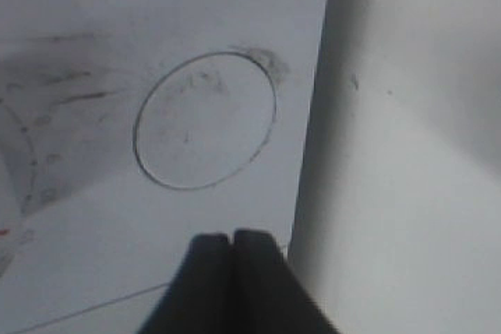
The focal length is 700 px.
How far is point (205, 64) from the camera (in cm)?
14.9
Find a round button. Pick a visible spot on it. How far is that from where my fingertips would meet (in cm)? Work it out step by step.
Where the fingertips would meet: pixel (228, 284), depth ≈ 12.0 cm
Round button: pixel (205, 119), depth ≈ 15.5 cm
Forward = object depth − fingertip depth = 15.5 − 12.0 = 3.5 cm
Right of the fingertips ≈ -0.5 cm
Down from the fingertips ≈ -2.8 cm
Total distance = √(forward² + right² + down²) = √(3.5² + (-0.5)² + (-2.8)²) = 4.5 cm
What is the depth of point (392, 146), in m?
0.172
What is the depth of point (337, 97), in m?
0.190
